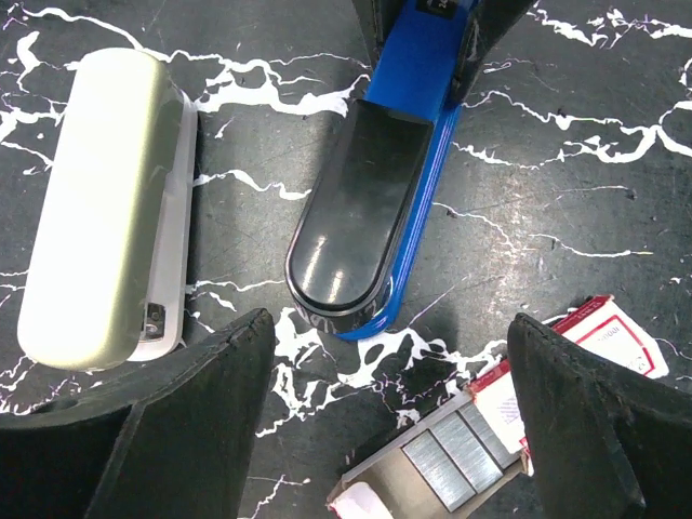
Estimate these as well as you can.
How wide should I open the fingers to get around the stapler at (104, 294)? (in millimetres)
49 millimetres
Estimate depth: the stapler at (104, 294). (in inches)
5.3 inches
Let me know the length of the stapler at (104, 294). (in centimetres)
10.3 centimetres
